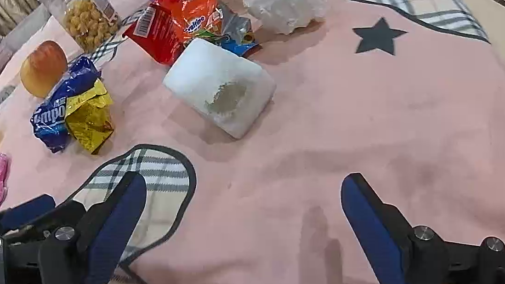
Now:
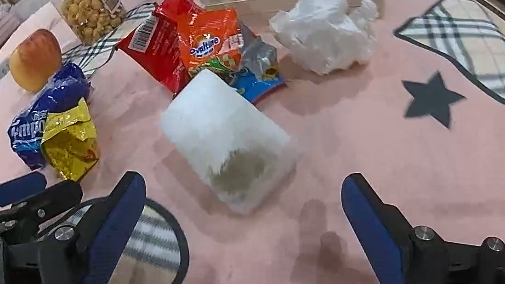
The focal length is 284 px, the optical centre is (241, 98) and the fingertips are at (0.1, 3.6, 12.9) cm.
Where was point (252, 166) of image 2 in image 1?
[238, 92]
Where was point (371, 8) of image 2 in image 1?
out of view
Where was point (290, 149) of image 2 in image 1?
[266, 80]
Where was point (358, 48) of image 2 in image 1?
[312, 9]
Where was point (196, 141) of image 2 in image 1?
[194, 85]
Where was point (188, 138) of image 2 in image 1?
[187, 84]
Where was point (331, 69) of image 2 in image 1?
[294, 27]
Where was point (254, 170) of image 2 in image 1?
[239, 94]
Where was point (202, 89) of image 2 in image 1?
[195, 51]
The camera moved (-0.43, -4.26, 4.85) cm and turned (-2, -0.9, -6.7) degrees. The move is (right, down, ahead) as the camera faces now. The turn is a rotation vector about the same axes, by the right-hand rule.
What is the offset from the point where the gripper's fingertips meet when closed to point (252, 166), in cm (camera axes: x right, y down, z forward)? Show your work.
In image 1: (238, 92)
Lens distortion: small
Without the rotation = (238, 92) rotated by (2, 0.9, 6.7) degrees = (244, 82)
Disparity in y = 82 - 166 = -84 px
Pixels from centre = 82 - 98 = -16 px
Depth = (focal length * move down - pixels from centre * move ahead) / disparity = (284 * (-4.26) - (-16) * 4.85) / (-84) = (-1209.84 - (-77.6)) / (-84) = -1132.24 / (-84) = 13.5 cm
Right of the camera = (x - centre x) * depth / focal length = (252 - 241) * 13.5 / 284 = 0.5 cm
Down from the camera = (y - centre y) * depth / focal length = (166 - 98) * 13.5 / 284 = 3.2 cm
From the fingertips = (right, down, depth) - fingertips = (0.5, 3.2, 13.5) - (0.1, 3.6, 12.9) = (0.4, -0.4, 0.6) cm
Between the fingers? maybe
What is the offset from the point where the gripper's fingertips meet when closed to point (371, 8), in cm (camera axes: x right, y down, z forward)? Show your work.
In image 1: out of view, so can't triangulate
Estimated depth ~ 17.3 cm
Right of the camera ~ 8.9 cm
Down from the camera ~ -6.2 cm
From the fingertips = (right, down, depth) - fingertips = (8.9, -6.2, 17.3) - (0.1, 3.6, 12.9) = (8.8, -9.8, 4.4) cm
Between the fingers? no
